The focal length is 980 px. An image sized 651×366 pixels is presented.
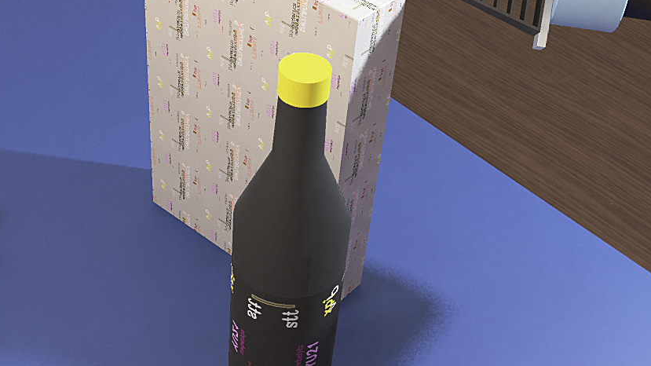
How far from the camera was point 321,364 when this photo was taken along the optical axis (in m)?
0.69

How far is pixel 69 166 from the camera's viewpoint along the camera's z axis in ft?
3.03

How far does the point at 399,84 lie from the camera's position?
243.2 cm

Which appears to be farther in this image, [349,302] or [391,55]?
[349,302]

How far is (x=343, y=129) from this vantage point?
0.68 metres

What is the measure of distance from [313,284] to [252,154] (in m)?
0.17

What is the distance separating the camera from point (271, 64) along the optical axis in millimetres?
696

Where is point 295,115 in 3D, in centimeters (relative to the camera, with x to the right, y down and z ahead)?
(-1.7, -3.8, 55.6)

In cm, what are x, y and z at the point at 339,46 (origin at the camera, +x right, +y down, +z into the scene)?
(0.9, -9.0, 64.3)

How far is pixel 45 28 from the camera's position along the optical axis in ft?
3.59

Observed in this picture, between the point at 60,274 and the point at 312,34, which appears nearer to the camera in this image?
the point at 312,34

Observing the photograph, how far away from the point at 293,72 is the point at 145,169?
416mm

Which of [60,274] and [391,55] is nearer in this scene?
[391,55]

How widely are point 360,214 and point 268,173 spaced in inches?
7.51

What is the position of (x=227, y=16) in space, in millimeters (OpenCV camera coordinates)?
(-71, -119, 702)

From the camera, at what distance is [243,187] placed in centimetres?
79.2

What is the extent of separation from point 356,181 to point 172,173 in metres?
0.20

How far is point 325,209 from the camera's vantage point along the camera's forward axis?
0.60m

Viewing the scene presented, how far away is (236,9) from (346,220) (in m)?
0.18

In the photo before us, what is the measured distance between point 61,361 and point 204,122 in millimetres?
216

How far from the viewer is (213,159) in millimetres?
800
